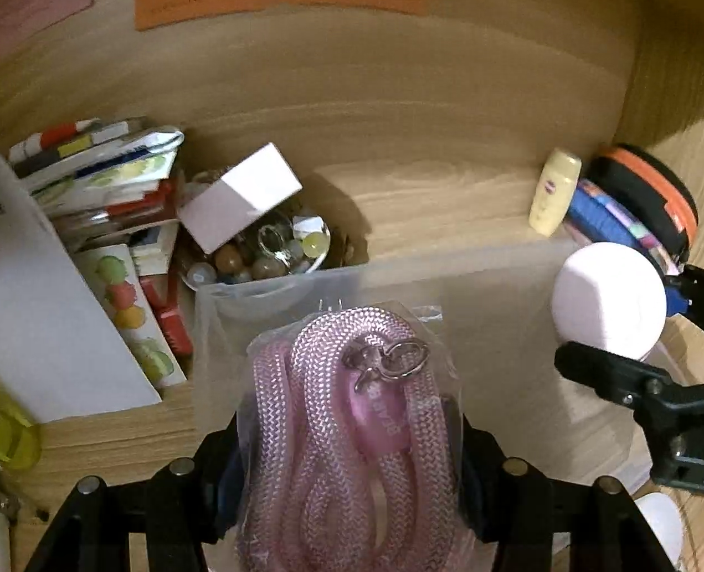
spatial distance the jar located at x=610, y=299 to the white box located at x=239, y=199	198 mm.
the white box located at x=239, y=199 depth value	186 mm.
point x=137, y=307 distance to camera	161 mm.
closer to viewer the jar located at x=610, y=299 vs point x=606, y=444	The jar located at x=610, y=299.
